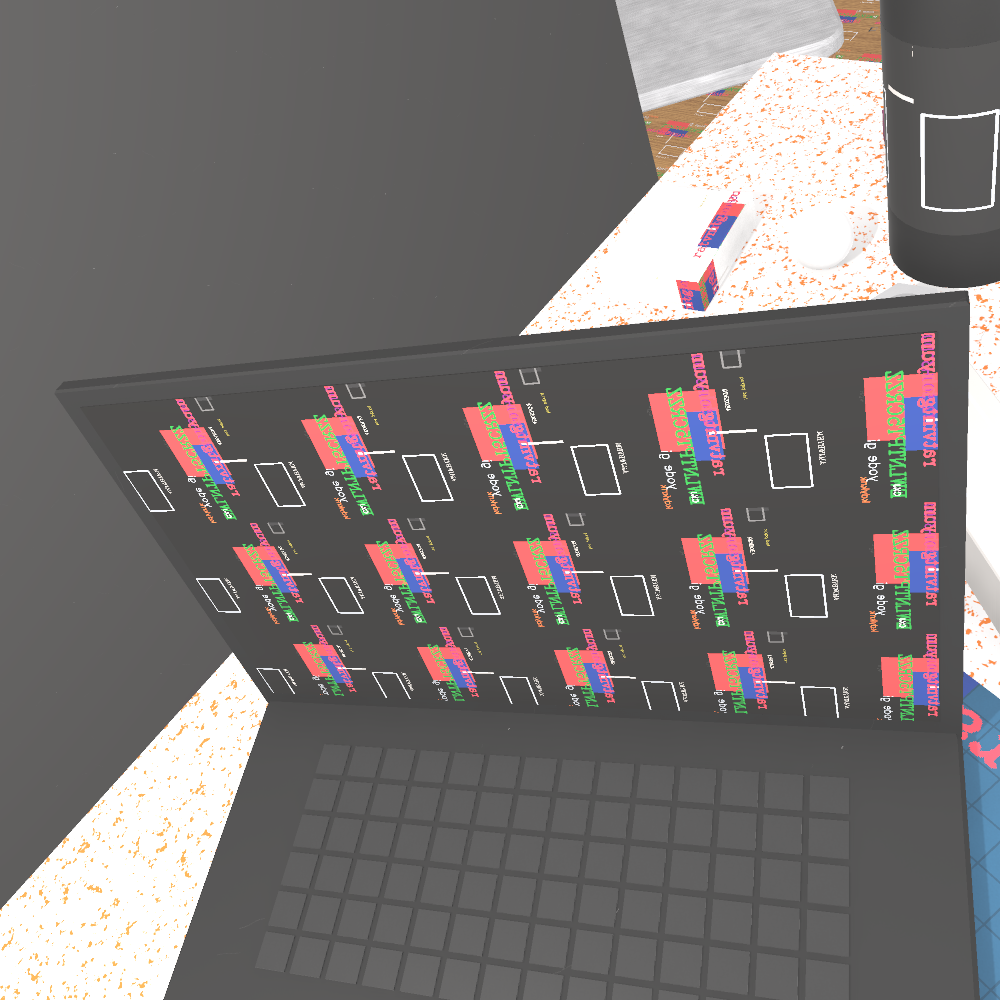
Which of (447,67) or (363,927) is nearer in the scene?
(363,927)

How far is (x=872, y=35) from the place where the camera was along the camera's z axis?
2201 millimetres

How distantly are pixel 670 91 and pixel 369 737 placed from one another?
1261 millimetres

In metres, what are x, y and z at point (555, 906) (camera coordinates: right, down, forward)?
(0.024, 0.179, 0.442)

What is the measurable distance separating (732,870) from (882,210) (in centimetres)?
44.5

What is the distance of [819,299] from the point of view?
0.630m

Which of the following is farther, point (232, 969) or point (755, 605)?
point (232, 969)

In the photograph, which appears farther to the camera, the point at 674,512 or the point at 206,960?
the point at 206,960

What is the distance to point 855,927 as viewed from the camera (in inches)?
15.76

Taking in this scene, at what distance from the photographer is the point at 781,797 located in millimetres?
439

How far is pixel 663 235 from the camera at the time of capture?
0.674 m

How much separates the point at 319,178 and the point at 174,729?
39.8cm

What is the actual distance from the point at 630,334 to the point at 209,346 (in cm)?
45.4

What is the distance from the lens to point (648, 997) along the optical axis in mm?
408

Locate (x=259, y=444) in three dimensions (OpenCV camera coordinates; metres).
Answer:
(-0.100, -0.023, 0.418)

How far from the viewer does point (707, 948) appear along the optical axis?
1.356 ft

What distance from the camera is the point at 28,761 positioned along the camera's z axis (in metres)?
0.724
